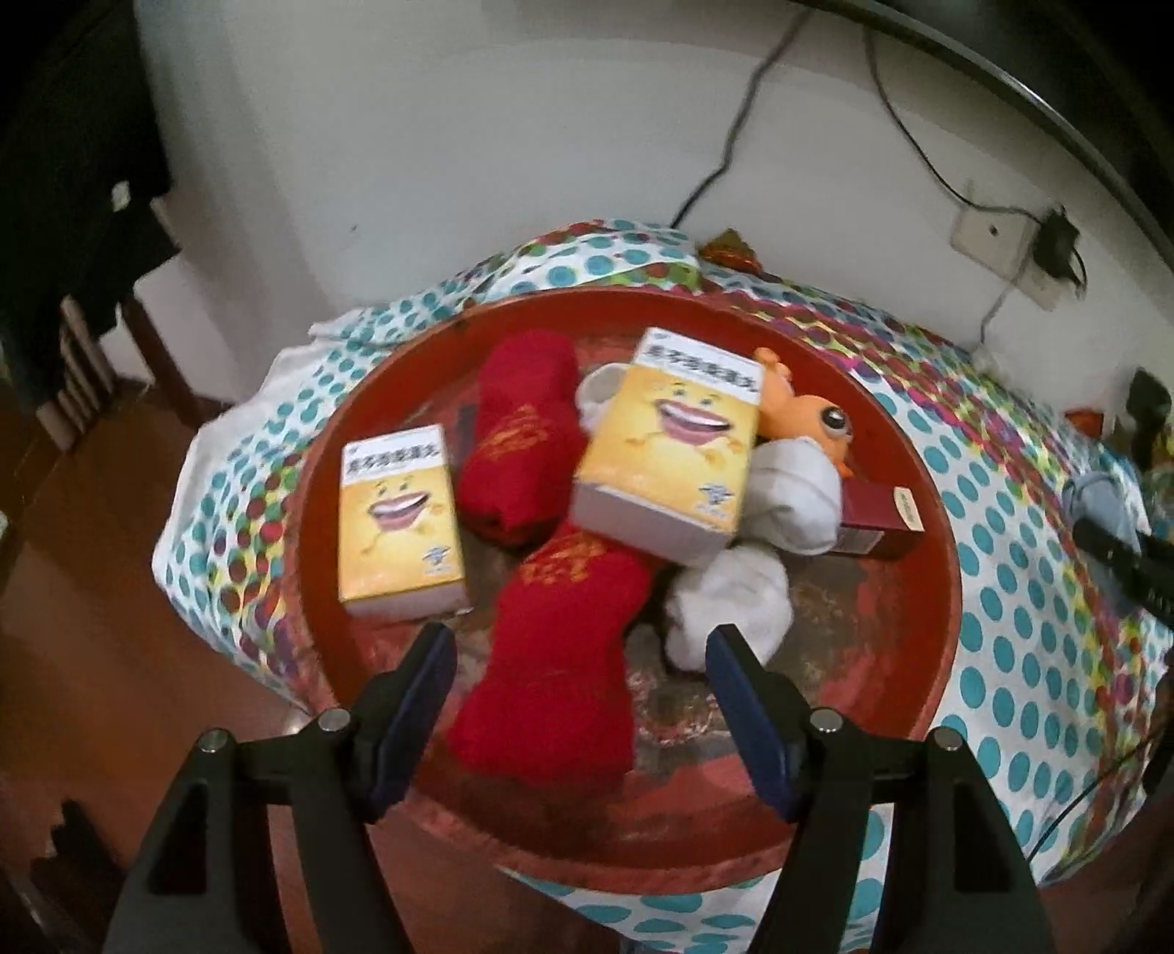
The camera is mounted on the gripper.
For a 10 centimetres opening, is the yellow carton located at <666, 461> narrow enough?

Yes.

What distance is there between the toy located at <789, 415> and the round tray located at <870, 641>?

12.0 centimetres.

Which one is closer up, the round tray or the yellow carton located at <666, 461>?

The yellow carton.

